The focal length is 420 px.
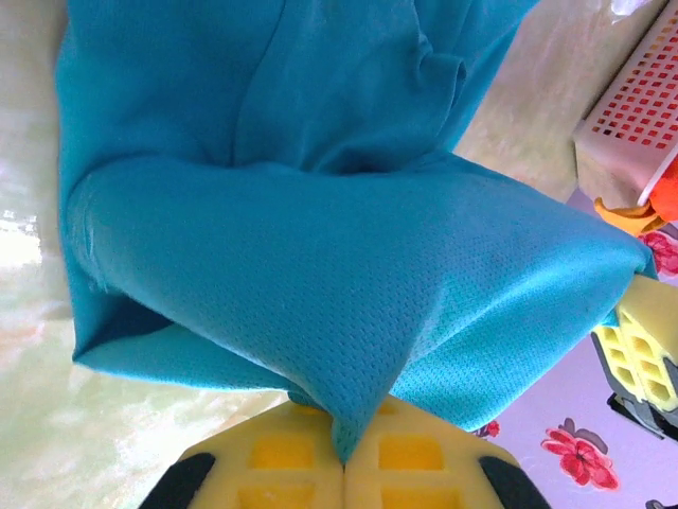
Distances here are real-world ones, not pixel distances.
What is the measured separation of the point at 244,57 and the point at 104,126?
0.178 ft

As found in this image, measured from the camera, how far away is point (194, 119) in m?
0.153

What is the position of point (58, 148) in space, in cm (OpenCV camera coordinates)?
(-9.0, -3.4, 13.2)

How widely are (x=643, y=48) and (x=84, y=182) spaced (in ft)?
1.888

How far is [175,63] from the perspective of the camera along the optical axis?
0.139 meters

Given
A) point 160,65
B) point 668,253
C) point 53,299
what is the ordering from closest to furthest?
point 160,65 → point 53,299 → point 668,253

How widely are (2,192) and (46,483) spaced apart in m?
0.160

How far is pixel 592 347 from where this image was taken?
0.678m

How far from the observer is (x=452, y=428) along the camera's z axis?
0.071 metres

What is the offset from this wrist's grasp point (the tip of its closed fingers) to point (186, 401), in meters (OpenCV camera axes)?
(-0.093, 0.059, 0.155)

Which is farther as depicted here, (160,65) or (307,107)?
(307,107)

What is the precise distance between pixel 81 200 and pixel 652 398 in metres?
0.264

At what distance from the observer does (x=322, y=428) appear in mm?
72

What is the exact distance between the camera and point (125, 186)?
0.417 feet

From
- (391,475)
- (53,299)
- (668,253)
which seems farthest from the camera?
(668,253)

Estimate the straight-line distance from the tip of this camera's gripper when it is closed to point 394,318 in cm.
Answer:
2.4

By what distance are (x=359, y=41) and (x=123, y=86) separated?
0.312ft

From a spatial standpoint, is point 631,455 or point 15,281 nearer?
point 15,281

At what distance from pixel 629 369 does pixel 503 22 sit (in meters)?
0.199

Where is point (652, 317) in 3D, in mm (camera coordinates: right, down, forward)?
(141, 28, 185)

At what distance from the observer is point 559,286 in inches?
5.58

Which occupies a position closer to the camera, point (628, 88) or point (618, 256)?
point (618, 256)

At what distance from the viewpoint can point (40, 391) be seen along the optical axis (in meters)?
0.176

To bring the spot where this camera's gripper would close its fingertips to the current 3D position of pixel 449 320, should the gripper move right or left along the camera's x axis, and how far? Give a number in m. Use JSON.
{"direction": "right", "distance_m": 0.024}

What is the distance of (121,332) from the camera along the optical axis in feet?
0.526

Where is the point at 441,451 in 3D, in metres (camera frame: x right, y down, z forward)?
(0.016, 0.031, 0.066)

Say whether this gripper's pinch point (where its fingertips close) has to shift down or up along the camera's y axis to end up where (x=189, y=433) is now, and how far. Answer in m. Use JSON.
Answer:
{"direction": "down", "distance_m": 0.087}
